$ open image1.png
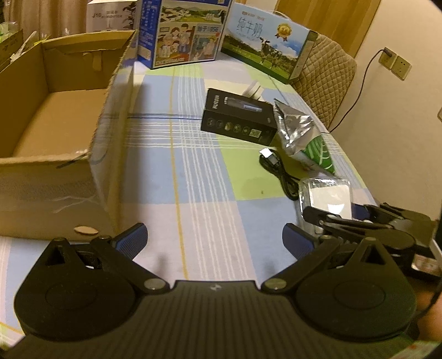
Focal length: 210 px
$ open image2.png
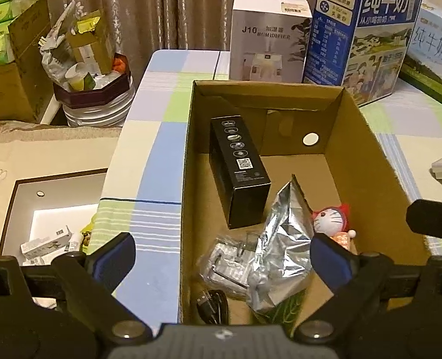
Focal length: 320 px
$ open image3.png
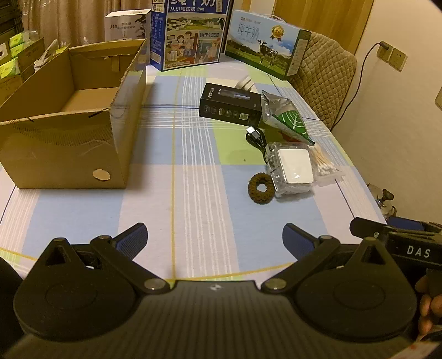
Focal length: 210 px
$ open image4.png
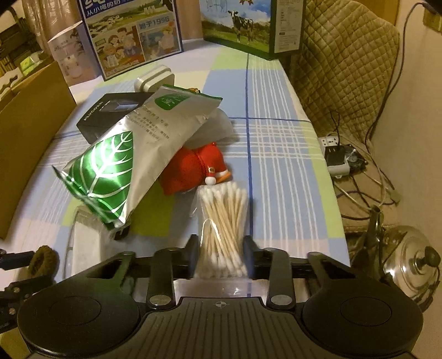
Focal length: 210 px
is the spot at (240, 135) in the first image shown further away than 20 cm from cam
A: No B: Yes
B
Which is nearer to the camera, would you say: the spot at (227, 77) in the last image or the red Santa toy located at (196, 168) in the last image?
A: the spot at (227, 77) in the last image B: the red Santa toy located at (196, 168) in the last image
B
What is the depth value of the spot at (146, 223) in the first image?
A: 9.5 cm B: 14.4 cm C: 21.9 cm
C
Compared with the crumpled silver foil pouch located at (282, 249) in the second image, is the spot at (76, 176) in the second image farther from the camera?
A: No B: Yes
B
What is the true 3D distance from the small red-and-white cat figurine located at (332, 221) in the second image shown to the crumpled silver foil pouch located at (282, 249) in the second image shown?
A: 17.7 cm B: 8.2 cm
B
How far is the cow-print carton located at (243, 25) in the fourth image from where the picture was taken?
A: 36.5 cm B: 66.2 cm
A
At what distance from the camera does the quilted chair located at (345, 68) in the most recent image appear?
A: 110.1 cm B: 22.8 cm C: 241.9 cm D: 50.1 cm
D
